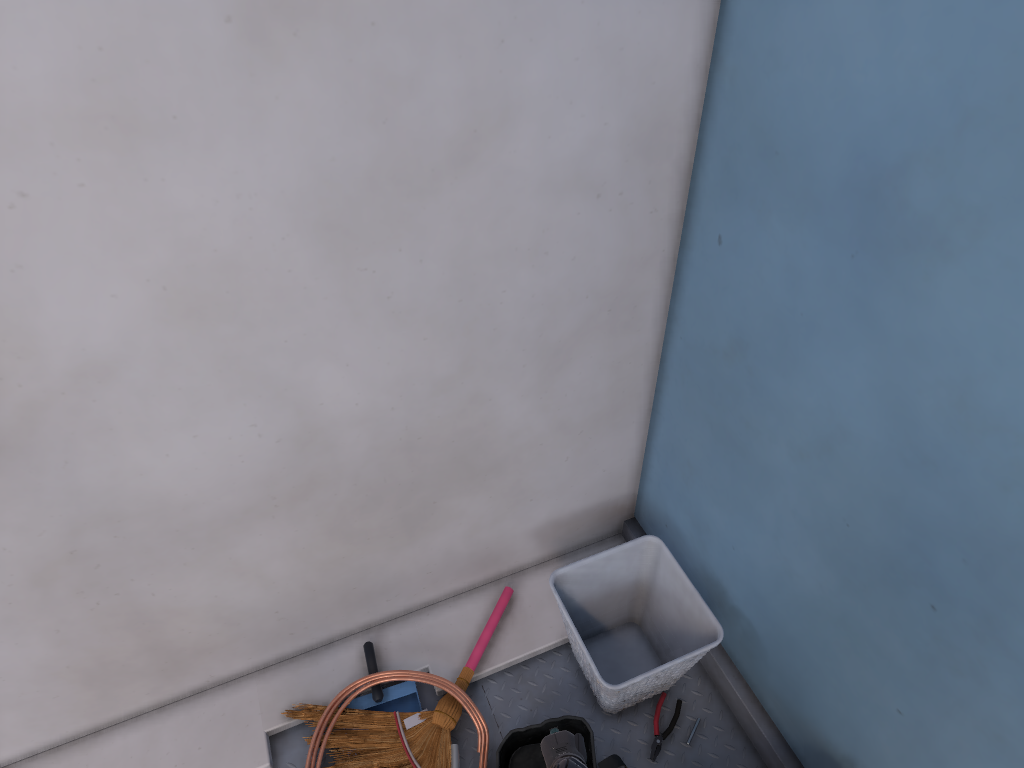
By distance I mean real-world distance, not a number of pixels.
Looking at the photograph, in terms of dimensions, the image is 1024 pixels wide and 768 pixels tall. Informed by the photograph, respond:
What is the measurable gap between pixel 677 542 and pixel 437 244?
0.972 metres

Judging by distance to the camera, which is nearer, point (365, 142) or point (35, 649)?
point (365, 142)

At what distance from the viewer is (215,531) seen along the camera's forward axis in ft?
4.198

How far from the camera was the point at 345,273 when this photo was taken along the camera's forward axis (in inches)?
41.17

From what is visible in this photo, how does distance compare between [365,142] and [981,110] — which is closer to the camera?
[981,110]

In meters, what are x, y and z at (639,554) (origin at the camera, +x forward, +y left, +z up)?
(1.590, -0.296, -0.395)

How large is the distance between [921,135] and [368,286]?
761mm

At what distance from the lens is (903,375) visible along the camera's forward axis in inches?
34.83

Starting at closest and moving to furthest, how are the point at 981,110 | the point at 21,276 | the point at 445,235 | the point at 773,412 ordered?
the point at 981,110
the point at 21,276
the point at 445,235
the point at 773,412

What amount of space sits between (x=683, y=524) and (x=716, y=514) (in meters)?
0.167

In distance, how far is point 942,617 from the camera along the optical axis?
3.072 feet

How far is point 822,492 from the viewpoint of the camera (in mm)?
1098

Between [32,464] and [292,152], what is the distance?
628 millimetres

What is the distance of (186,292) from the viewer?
96.6 centimetres

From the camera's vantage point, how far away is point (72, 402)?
3.292 ft

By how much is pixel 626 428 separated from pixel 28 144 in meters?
1.205

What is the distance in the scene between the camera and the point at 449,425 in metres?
1.347

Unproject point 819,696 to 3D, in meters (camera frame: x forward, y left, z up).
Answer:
(1.265, -0.567, -0.576)

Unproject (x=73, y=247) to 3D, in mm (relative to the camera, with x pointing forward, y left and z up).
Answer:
(870, 557, 173)

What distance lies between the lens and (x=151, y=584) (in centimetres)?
130.1

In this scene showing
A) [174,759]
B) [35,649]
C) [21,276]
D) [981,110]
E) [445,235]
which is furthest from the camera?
[174,759]

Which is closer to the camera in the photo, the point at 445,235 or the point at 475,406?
the point at 445,235

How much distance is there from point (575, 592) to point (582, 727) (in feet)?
0.906
